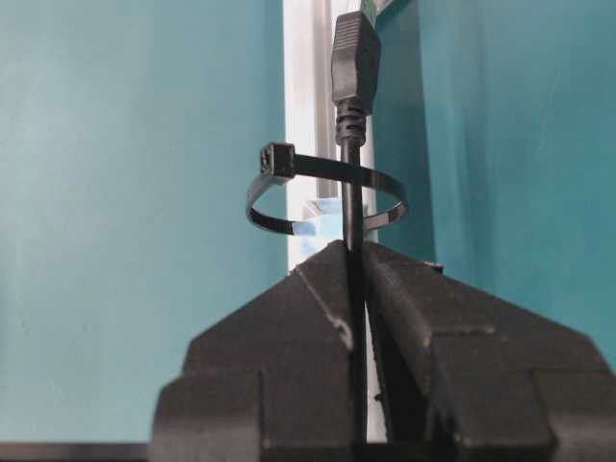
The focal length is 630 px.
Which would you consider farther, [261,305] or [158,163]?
[158,163]

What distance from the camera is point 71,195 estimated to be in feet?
0.797

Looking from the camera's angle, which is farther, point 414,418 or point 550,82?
point 550,82

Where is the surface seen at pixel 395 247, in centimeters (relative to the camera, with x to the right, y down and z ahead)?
(3.3, 0.3, 22.5)

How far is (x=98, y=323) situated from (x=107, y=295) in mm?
11

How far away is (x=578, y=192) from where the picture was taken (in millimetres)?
224

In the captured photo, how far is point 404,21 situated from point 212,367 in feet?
0.671

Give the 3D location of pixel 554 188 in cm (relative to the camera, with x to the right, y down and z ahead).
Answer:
(9.0, -1.9, 22.5)

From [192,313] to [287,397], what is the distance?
162 millimetres

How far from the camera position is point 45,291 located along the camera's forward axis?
23.5cm

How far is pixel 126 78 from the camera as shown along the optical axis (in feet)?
0.829

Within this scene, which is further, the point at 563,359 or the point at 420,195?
the point at 420,195

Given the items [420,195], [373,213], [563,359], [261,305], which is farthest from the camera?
[420,195]

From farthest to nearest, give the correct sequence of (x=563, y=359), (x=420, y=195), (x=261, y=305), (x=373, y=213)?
1. (x=420, y=195)
2. (x=373, y=213)
3. (x=261, y=305)
4. (x=563, y=359)

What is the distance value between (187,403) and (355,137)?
0.338 ft

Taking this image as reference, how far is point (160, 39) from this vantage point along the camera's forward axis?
0.838 ft

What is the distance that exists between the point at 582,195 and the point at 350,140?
0.109 m

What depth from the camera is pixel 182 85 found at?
0.250 m

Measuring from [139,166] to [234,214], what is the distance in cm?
4.3

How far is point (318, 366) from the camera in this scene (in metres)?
0.075

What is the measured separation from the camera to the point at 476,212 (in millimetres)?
226

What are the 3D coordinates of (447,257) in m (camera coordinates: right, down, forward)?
(0.051, 0.006, 0.223)

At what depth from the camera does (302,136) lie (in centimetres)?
21.1
